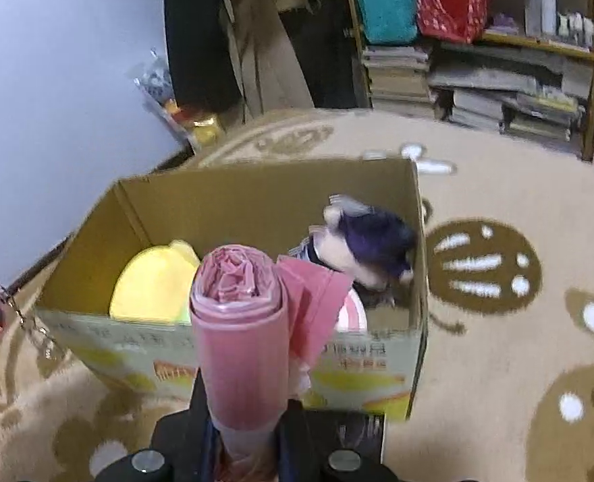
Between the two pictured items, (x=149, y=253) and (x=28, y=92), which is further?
(x=28, y=92)

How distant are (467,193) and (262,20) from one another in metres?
0.899

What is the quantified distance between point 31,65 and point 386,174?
1094 millimetres

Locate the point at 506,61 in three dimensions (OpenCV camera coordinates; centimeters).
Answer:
(58.1, -49.4, 95.9)

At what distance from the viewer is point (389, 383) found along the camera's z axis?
0.215 meters

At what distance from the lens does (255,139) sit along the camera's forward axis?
621 millimetres

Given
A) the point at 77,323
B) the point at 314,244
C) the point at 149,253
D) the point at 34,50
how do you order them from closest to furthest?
the point at 77,323, the point at 314,244, the point at 149,253, the point at 34,50

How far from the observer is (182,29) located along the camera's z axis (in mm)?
1010

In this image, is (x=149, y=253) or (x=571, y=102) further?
(x=571, y=102)

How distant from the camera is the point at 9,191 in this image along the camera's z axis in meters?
0.967

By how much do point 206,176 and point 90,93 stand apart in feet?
3.319

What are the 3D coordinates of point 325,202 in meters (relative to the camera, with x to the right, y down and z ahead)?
(0.021, -0.029, 0.311)

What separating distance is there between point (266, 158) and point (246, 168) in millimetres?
258

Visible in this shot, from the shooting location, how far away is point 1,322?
0.153 metres

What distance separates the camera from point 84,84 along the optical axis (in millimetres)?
1049

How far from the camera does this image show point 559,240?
34.1 cm

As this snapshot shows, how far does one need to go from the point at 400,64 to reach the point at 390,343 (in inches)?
41.17

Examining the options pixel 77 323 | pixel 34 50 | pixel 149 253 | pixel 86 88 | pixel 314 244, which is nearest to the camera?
pixel 77 323

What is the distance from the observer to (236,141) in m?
0.636

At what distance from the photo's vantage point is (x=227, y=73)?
111.5 cm

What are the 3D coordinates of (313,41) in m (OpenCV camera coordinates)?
(0.063, -0.598, 1.147)

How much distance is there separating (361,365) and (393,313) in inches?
4.57

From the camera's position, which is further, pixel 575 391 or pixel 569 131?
pixel 569 131
